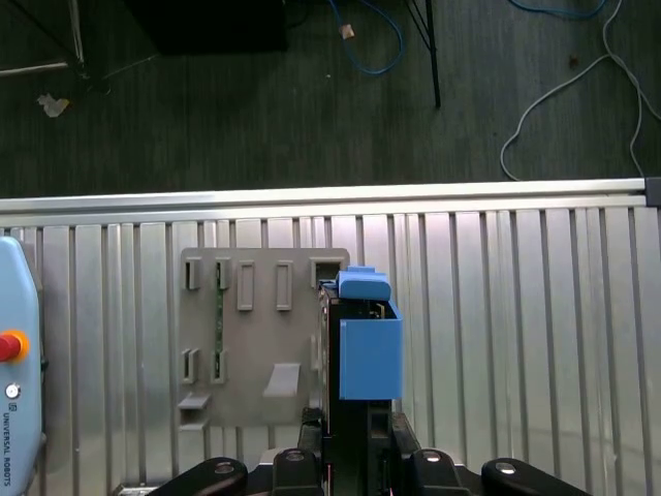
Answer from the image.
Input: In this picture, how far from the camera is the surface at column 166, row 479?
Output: 496 mm
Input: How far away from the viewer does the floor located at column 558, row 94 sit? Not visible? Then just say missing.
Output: 1393 mm
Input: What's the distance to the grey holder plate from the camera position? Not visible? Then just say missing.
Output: 496 mm
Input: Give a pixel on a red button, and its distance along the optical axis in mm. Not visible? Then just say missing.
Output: column 8, row 347, 436 mm
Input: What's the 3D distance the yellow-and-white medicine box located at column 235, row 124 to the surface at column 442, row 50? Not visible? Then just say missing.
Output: missing
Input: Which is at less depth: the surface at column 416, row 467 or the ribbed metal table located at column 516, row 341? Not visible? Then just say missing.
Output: the surface at column 416, row 467
